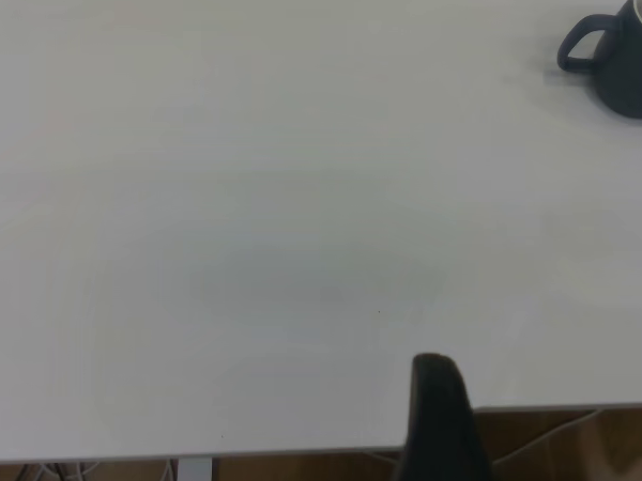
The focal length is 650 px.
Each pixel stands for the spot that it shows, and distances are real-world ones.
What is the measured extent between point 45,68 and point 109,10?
0.083 m

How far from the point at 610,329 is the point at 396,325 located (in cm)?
15.6

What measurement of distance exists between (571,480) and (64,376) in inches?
47.99

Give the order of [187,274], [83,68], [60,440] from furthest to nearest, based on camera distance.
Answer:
[83,68] > [187,274] > [60,440]

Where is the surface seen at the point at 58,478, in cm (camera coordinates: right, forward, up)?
(-59.4, 149.6, -54.0)

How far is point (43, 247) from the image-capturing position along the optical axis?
0.504 metres

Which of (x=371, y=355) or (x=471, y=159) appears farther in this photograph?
(x=471, y=159)

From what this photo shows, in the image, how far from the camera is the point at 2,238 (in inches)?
19.96

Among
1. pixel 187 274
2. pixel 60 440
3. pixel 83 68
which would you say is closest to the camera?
pixel 60 440

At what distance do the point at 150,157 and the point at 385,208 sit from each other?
19.7cm

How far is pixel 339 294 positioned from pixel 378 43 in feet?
0.812

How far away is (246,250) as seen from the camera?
0.505 metres

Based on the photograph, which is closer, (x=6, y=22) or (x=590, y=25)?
(x=590, y=25)

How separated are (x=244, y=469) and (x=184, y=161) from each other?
40.06 inches

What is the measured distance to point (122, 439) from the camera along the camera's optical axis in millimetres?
442

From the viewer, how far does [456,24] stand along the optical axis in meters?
0.609

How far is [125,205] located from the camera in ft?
1.710

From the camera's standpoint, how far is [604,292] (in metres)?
0.493

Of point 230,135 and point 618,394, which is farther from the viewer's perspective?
point 230,135

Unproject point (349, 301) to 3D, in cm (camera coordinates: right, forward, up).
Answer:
(2.1, 48.7, -4.6)

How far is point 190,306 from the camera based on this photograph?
48.4 centimetres

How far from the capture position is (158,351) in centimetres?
46.9

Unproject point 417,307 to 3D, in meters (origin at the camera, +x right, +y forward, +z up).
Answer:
(0.072, 0.486, -0.050)
